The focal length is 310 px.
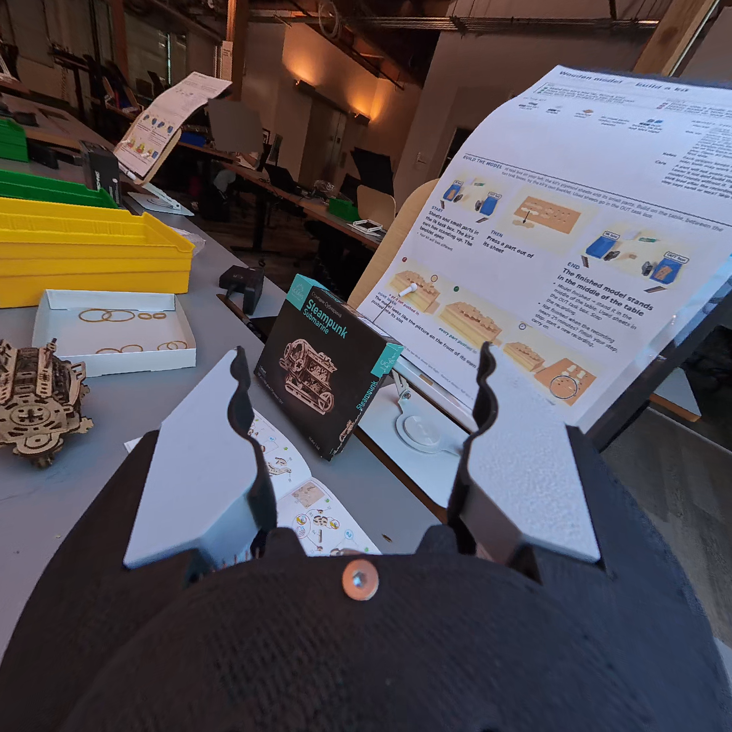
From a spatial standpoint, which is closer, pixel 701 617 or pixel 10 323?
pixel 701 617

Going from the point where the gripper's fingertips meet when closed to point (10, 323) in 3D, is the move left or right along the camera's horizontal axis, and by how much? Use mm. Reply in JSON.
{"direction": "left", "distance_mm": 496}

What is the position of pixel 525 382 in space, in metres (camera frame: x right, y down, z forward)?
(0.053, 0.005, 0.103)

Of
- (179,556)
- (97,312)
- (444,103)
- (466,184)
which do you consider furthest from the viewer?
(444,103)

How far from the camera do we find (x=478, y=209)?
356 mm

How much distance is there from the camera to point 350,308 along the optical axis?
39.5 centimetres

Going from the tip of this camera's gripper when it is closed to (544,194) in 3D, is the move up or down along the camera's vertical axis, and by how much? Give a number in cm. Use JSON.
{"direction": "up", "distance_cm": 16.5}

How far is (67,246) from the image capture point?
457 mm

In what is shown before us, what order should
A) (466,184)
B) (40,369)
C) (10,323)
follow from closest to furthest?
(40,369), (466,184), (10,323)

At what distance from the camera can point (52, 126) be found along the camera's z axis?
1.46 m

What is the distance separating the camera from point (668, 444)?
2.57 metres

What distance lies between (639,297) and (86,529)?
0.37 m

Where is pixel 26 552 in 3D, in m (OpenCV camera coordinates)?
(-0.265, 0.146, 0.240)

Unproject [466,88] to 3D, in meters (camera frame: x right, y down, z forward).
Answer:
(1.333, -3.687, 4.076)

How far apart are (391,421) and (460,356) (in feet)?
0.63

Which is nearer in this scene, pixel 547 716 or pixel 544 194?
pixel 547 716

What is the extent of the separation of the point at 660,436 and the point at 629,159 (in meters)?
3.36

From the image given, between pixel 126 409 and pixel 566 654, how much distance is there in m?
0.46

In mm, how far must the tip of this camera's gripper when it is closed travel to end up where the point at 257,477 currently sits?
94

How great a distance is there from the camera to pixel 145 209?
108.6 centimetres

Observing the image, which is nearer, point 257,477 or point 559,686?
point 559,686

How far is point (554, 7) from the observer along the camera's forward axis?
3336 mm

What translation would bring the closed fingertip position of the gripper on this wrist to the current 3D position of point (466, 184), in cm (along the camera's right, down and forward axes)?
(12.1, -20.3, 21.3)

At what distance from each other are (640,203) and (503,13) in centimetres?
541.9

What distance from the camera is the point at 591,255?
11.41 inches

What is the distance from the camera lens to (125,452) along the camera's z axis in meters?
0.33

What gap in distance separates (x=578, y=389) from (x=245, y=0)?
5.99 m
